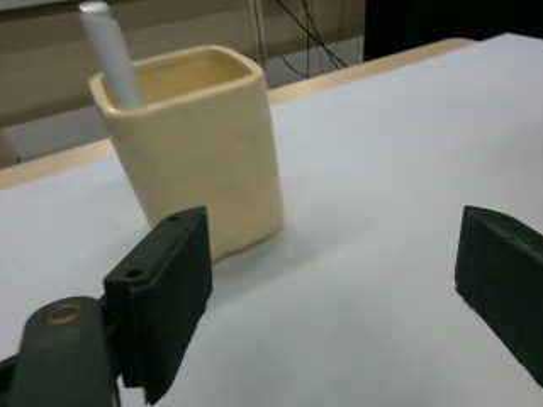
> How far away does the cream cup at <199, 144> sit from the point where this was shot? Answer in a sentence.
The picture puts the cream cup at <199, 144> at a depth of 18.8 cm.
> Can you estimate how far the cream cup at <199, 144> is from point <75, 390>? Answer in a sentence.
From point <75, 390> to the cream cup at <199, 144> it is 14.8 cm.
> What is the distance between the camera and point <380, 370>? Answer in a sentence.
The camera is separated from point <380, 370> by 17.3 cm.
